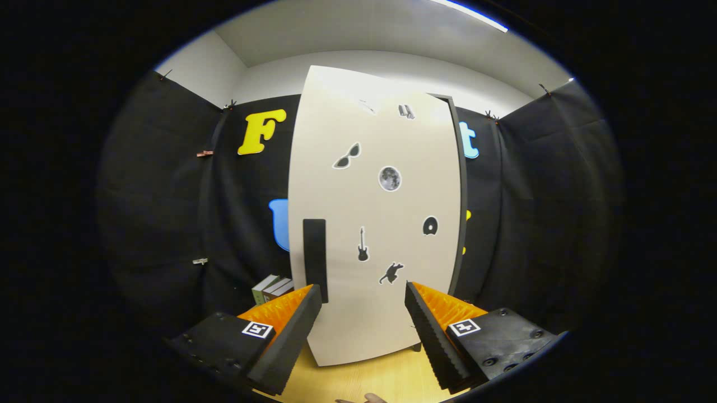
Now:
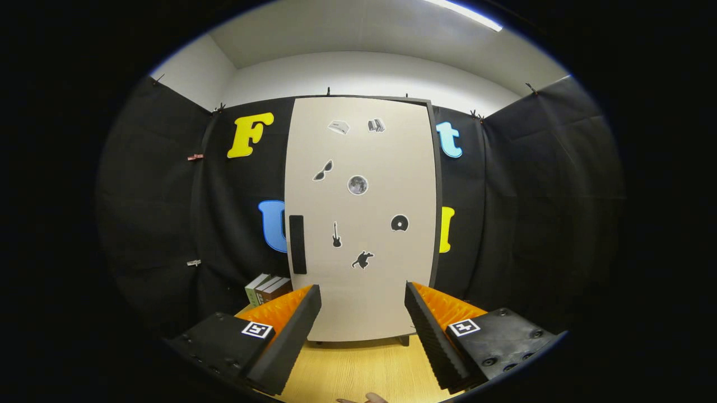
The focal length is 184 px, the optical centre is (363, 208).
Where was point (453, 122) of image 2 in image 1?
[469, 122]
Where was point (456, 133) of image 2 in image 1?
[472, 133]
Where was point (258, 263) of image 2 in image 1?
[267, 264]
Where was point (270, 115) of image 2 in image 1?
[282, 112]
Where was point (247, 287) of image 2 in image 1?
[255, 289]
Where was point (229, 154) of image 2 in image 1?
[240, 151]
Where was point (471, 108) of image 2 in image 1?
[486, 108]
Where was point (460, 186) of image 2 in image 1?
[476, 188]
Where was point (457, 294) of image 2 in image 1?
[467, 297]
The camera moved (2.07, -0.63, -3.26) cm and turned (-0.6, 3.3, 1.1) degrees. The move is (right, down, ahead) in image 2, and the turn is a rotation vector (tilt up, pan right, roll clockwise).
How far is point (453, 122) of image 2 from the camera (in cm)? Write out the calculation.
Same point in image 1: (469, 122)
Lens distortion: too large to triangulate
Depth ≈ 90.9 cm
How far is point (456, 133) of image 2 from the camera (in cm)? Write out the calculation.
Same point in image 1: (472, 133)
Lens distortion: too large to triangulate
Depth ≈ 90.8 cm
